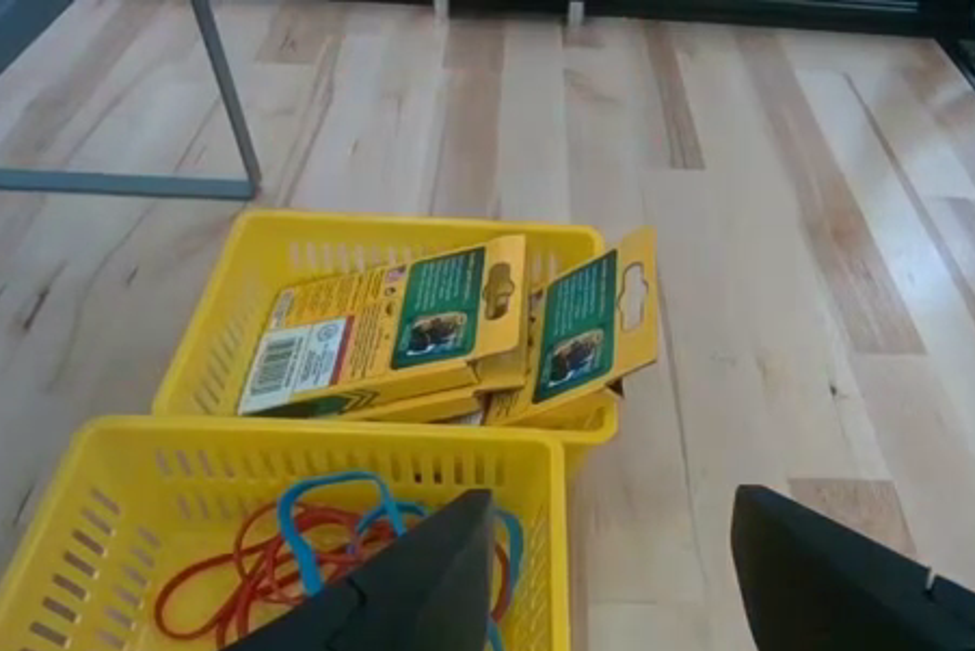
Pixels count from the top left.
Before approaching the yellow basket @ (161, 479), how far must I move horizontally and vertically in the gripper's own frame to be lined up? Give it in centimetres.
14.4 to the left and 5.1 down

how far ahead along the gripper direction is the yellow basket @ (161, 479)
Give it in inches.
4.5

